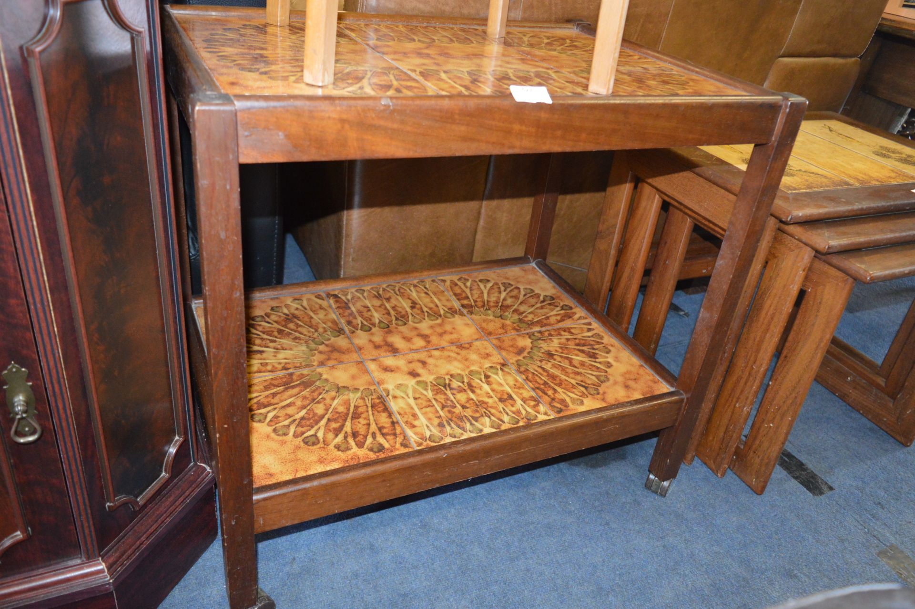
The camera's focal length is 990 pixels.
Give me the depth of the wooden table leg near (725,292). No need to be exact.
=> 130 cm
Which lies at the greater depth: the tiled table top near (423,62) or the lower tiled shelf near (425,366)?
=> the lower tiled shelf
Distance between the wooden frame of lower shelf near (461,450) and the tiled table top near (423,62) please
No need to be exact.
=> 47 cm
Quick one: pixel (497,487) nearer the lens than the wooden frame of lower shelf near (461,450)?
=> no
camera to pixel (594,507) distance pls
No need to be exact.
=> 145 cm
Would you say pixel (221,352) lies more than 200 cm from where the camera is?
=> no
